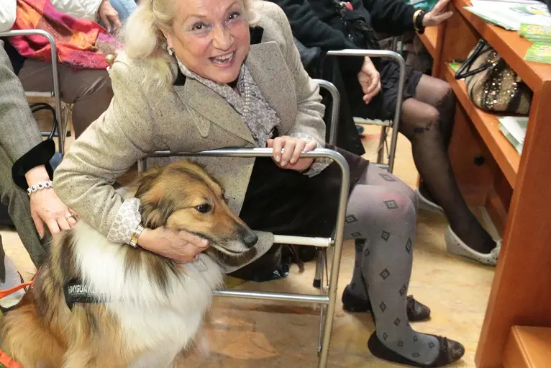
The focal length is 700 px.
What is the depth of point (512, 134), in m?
2.19
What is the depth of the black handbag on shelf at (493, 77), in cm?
232.8
